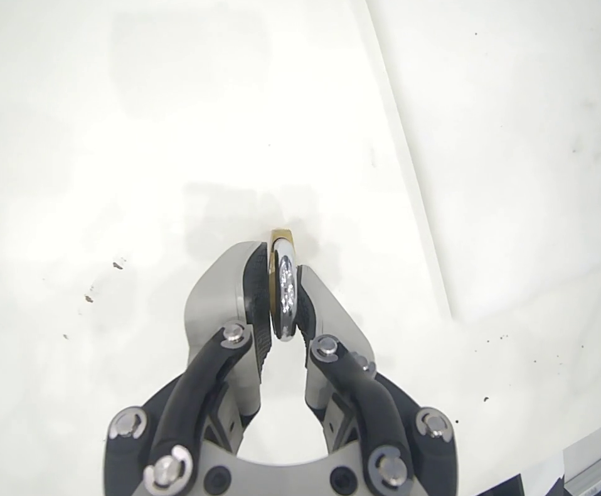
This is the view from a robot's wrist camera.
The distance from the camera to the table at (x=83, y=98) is 133 mm.
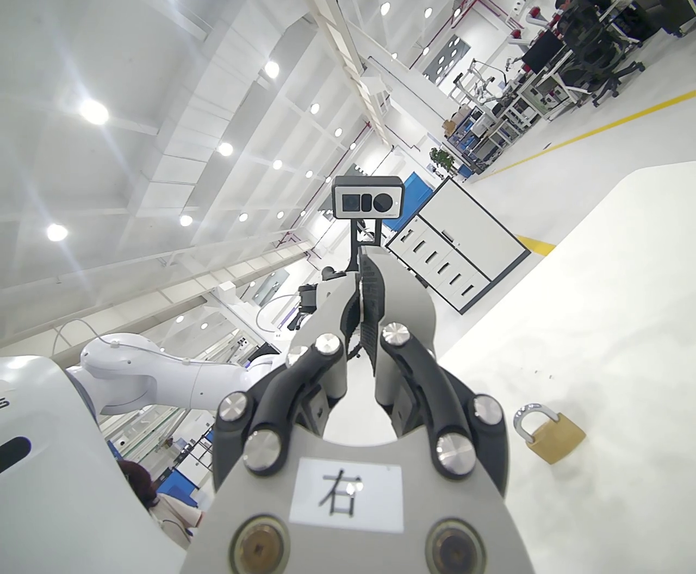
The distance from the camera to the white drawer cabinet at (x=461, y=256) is 2157 mm.
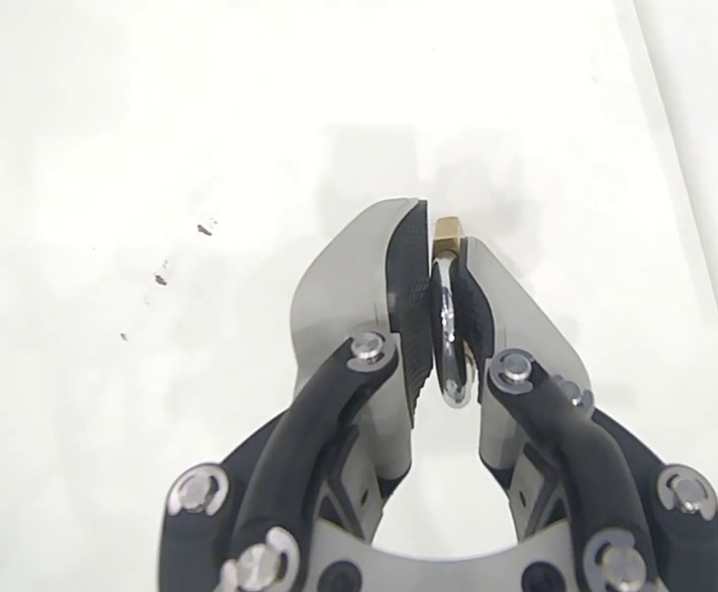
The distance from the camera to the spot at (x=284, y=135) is 159 mm.
